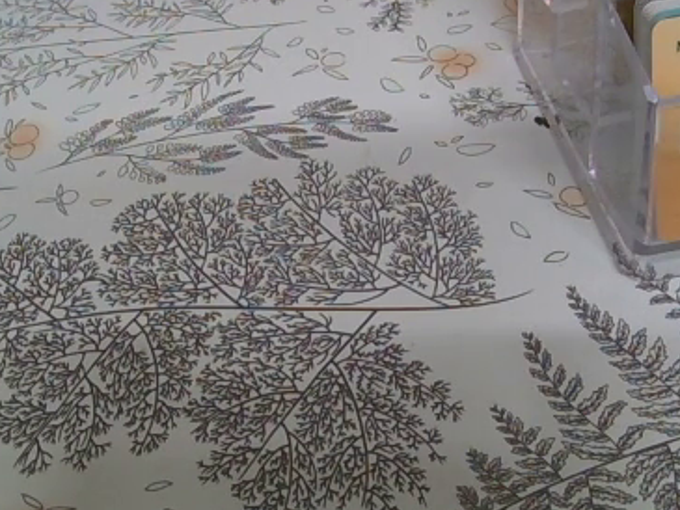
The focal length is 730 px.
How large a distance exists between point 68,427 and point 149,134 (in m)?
0.10

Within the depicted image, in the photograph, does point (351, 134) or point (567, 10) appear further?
point (351, 134)

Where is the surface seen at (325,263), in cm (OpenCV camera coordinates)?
(-0.4, 0.2, 19.8)

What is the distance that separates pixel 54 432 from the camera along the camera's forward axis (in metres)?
0.18

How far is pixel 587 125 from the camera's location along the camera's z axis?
200 millimetres

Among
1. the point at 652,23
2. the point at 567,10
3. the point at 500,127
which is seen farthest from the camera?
the point at 500,127

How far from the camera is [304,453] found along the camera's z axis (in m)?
0.17

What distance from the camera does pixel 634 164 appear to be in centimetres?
17.7

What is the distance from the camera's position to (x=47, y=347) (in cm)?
19.0

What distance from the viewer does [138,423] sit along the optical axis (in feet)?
0.58

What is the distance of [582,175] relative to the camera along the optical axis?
208mm

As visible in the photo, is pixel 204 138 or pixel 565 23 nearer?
pixel 565 23

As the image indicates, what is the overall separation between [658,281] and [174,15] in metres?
0.19

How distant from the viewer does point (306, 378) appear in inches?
7.04

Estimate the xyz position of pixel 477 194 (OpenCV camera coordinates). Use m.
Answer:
(0.039, -0.017, 0.208)

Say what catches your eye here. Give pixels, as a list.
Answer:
- clear plastic slotted stand (572,21)

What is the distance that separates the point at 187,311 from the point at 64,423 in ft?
0.13

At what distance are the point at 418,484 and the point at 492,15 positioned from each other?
6.60 inches
